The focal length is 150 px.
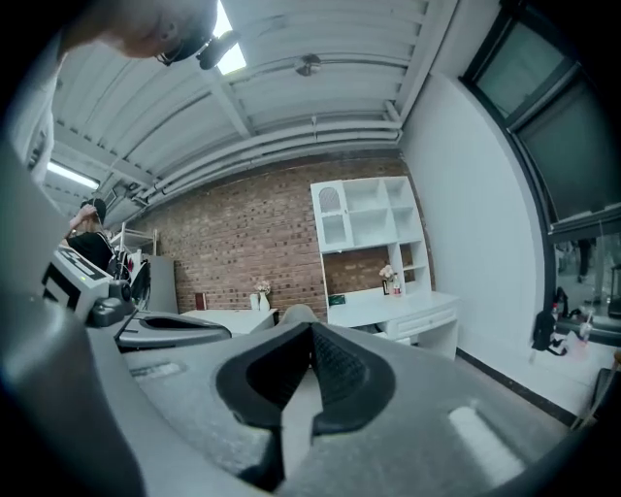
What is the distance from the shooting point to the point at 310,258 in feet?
5.219

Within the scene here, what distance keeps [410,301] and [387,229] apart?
2.336ft

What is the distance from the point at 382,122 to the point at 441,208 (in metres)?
1.116

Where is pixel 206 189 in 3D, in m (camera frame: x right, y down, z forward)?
(-1.560, -0.863, 1.831)

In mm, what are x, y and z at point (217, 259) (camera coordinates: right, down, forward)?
(-1184, 160, 1683)

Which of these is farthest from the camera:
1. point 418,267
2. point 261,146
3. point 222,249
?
point 222,249

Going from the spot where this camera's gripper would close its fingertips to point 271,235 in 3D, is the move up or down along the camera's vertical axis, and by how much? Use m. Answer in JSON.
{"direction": "up", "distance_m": 0.190}

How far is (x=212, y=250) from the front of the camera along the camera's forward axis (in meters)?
1.703

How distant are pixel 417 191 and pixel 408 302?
140.1 cm

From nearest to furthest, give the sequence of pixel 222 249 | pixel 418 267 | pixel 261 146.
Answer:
1. pixel 418 267
2. pixel 261 146
3. pixel 222 249

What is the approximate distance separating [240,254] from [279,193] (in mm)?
891

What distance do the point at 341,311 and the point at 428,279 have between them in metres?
0.905

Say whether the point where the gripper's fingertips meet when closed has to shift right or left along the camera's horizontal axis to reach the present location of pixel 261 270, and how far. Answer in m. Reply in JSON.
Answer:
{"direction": "left", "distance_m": 0.554}

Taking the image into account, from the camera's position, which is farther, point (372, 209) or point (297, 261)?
point (297, 261)

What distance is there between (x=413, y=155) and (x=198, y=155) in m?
3.028

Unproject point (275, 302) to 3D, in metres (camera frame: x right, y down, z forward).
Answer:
(-0.397, 0.625, 1.563)

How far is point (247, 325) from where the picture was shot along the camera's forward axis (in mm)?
1042

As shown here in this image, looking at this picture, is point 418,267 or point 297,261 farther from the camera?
point 297,261

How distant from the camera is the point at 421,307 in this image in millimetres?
852

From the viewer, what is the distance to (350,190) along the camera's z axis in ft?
4.876

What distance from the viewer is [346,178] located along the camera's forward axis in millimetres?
1661

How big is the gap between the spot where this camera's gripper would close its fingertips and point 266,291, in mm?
1485

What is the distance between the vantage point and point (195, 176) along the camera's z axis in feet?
5.161

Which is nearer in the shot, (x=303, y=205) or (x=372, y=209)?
(x=372, y=209)

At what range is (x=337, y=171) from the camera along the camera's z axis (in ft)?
5.517

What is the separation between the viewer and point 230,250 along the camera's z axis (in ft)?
5.510

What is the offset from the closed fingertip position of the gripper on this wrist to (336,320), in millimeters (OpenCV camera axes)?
(190, 464, 842)
